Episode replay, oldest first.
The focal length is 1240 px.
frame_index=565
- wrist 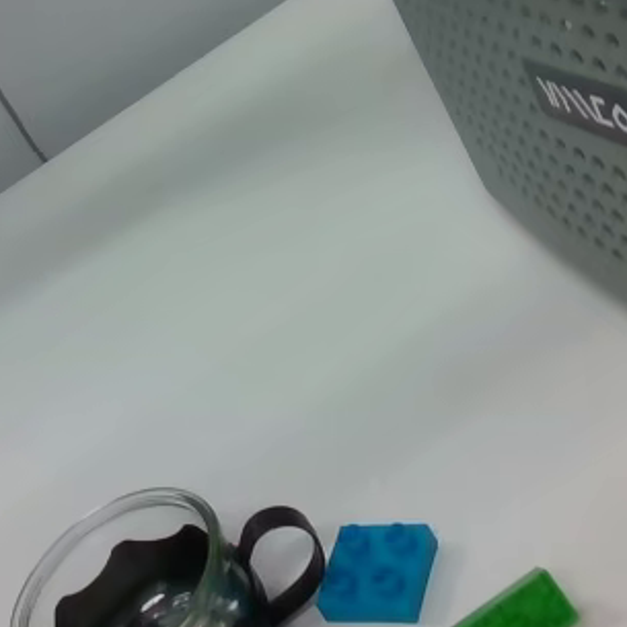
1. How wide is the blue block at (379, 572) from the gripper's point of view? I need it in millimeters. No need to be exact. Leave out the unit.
33
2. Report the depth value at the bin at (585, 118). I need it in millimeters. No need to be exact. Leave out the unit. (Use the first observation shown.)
365
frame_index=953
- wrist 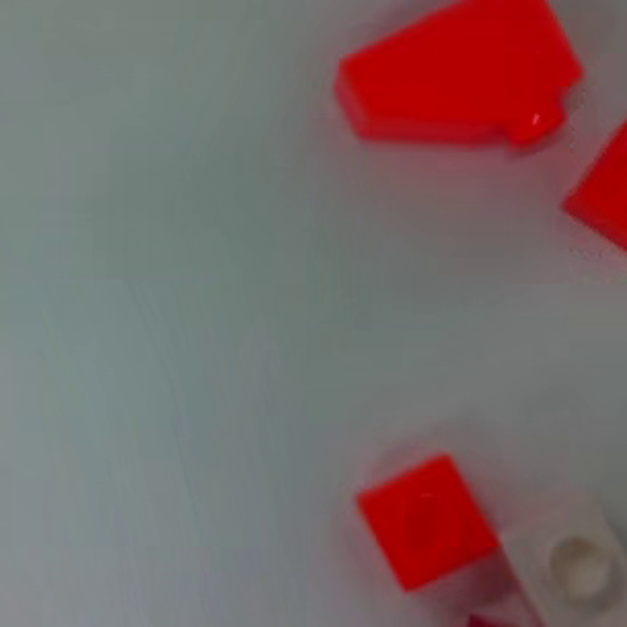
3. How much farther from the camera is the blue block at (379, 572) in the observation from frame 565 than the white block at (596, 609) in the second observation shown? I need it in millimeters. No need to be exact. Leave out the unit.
203
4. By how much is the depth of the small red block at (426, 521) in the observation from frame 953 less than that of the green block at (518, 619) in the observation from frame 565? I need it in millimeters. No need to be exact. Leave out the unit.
162
